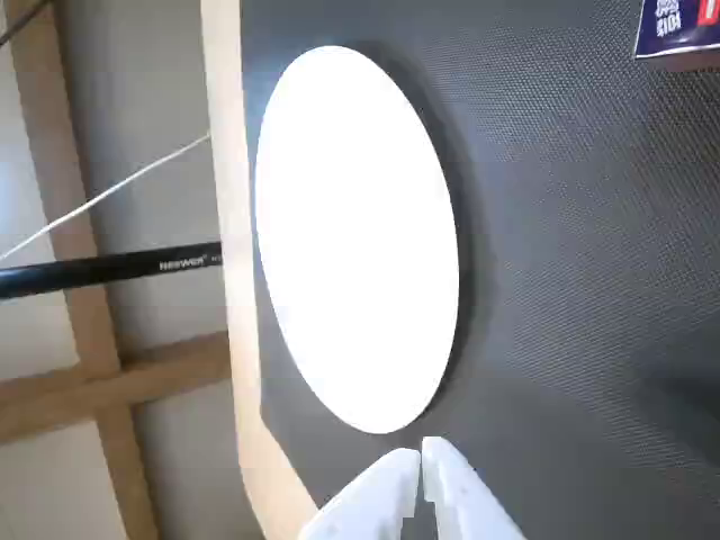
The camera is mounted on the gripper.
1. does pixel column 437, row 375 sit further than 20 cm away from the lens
no
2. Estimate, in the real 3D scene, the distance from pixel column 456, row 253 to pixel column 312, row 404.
15.5 cm
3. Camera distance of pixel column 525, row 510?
14.5 cm
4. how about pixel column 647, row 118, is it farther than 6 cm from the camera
yes
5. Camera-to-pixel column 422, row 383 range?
16.6 cm
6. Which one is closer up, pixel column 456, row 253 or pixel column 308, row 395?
pixel column 456, row 253
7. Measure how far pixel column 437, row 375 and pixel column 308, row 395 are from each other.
11.7 cm
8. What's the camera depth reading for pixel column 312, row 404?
25.5 cm
